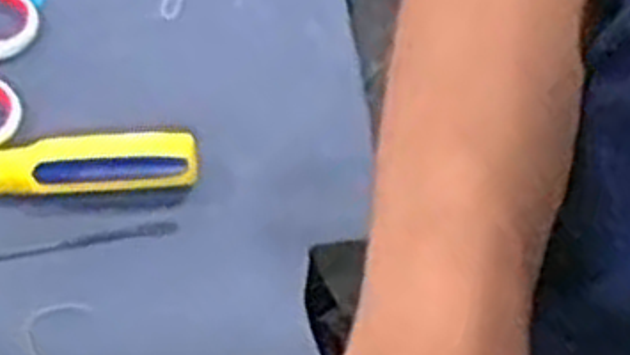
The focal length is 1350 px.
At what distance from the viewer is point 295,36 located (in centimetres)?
76.3

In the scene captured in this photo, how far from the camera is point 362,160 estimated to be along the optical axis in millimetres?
728

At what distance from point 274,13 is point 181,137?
0.354 feet

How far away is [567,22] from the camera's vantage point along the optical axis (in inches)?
14.53

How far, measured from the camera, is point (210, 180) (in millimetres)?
714

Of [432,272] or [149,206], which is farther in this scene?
[149,206]

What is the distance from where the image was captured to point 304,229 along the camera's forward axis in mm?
703

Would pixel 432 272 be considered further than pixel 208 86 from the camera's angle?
No

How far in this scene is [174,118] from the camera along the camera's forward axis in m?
0.73

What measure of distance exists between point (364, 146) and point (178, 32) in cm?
12.4

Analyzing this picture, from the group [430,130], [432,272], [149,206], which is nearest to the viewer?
[432,272]

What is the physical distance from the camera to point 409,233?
0.32 m

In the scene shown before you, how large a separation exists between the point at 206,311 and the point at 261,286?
0.03m

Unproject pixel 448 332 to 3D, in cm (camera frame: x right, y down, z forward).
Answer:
(2.9, 3.4, 29.1)

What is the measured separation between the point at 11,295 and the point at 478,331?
0.45m

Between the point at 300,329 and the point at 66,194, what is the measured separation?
146 mm

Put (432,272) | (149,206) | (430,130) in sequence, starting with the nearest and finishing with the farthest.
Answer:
(432,272), (430,130), (149,206)

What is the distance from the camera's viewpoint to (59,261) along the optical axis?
2.303ft

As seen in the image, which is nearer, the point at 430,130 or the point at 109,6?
the point at 430,130

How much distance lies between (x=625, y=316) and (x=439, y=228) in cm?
5.0

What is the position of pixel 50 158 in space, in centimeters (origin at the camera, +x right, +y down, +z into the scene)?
(-13.7, -1.0, 70.1)

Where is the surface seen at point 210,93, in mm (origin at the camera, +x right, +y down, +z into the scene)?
(-57, -46, 736)

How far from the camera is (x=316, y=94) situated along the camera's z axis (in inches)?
29.20
